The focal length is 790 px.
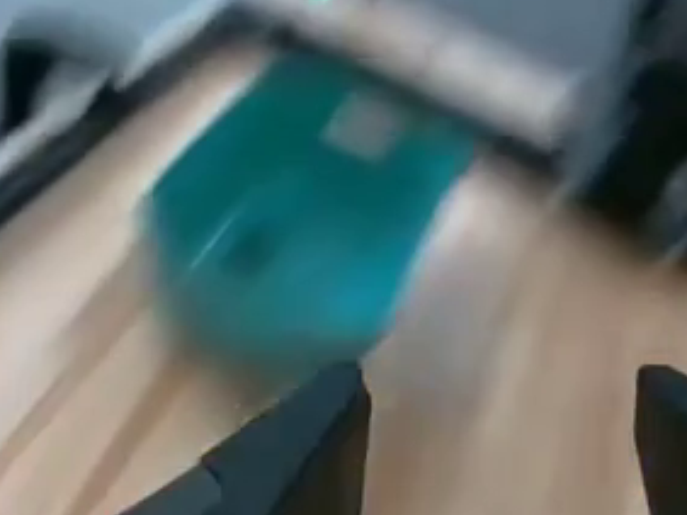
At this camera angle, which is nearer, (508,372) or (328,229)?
(508,372)

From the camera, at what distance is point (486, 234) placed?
603 mm

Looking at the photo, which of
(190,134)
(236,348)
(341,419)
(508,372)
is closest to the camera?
(341,419)

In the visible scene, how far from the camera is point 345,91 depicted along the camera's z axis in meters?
0.542

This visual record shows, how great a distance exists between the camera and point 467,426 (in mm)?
467

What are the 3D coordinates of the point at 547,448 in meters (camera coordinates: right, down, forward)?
(0.125, 0.117, 0.470)

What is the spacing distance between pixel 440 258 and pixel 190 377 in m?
0.208

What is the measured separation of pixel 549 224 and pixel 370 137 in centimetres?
18.1

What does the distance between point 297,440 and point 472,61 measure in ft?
2.419

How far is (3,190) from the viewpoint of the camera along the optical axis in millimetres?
488

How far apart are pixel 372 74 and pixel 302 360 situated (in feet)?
1.192

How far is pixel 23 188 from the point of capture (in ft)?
1.630

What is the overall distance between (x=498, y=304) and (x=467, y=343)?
51 mm

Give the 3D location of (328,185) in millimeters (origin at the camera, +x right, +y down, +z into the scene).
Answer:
(-9, -51, 572)

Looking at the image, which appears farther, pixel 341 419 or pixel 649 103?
pixel 649 103

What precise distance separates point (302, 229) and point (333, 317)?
0.259ft

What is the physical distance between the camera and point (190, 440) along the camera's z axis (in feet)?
1.365

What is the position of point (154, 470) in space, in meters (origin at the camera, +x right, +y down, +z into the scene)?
(-0.092, 0.105, 0.400)

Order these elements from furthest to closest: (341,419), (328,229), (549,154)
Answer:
(549,154) > (328,229) > (341,419)

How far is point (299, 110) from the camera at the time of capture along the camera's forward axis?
0.546m

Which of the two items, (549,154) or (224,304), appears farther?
(549,154)

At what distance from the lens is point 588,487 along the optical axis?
45.5cm

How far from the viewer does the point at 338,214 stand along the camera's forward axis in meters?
0.559
